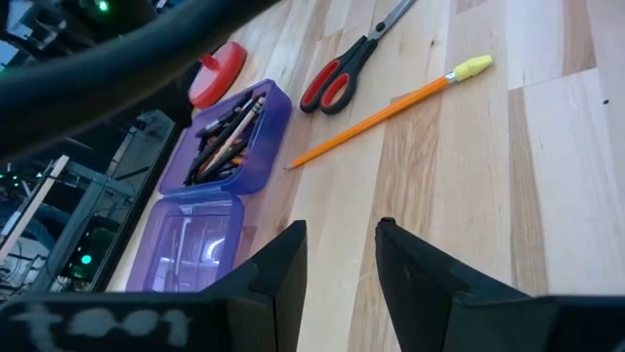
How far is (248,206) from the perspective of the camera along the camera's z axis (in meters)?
0.347

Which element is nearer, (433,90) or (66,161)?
(433,90)

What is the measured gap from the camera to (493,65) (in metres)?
0.222

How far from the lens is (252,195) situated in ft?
1.153

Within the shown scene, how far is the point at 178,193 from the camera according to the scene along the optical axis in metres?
0.398

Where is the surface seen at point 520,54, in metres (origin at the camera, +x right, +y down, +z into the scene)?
(0.140, -0.084, 0.212)

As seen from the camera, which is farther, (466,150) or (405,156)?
(405,156)

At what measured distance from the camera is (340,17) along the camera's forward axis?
0.418 meters

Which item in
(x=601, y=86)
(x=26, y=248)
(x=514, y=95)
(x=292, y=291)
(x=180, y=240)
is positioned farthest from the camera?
(x=26, y=248)

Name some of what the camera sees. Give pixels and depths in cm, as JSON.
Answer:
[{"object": "supply box", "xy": [199, 230], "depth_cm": 38.0}, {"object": "scissors", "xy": [336, 83], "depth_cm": 32.9}, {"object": "loose pencil", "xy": [376, 116], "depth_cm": 27.0}]

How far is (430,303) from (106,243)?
303.2cm

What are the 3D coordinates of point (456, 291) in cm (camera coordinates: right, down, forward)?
(2.7, 2.2, 6.1)

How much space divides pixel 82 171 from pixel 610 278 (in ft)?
10.870

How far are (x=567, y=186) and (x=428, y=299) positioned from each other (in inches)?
5.49

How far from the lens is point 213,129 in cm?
44.6

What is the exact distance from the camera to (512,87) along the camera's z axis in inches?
8.07

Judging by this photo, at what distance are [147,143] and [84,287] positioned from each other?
5.539 ft

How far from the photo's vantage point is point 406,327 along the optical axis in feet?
0.264
